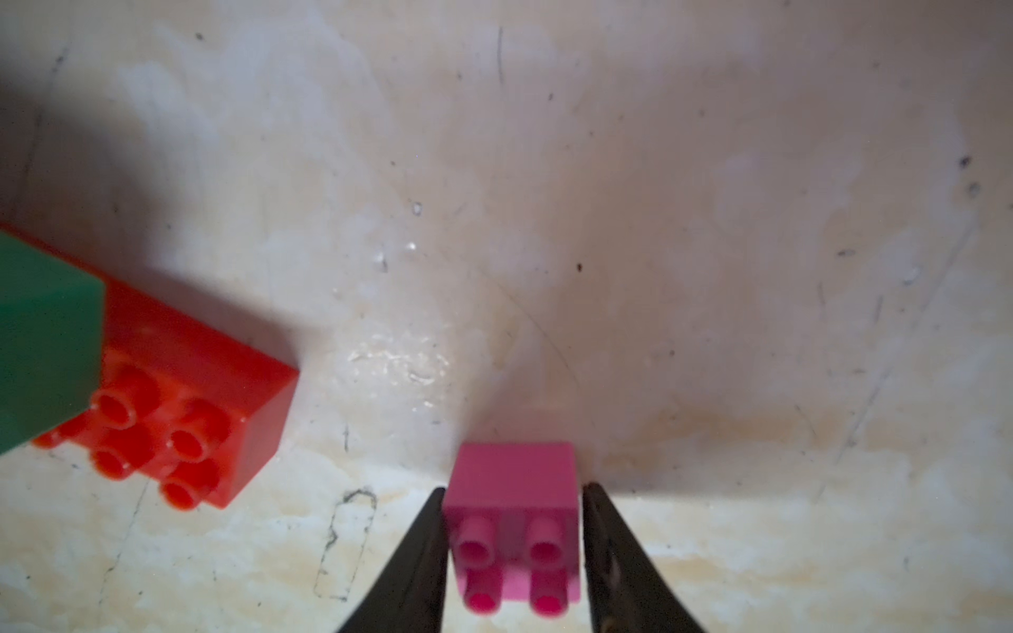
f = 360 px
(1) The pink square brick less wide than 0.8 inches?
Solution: Nope
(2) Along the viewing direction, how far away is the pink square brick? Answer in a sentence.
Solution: I'd estimate 3.2 inches.
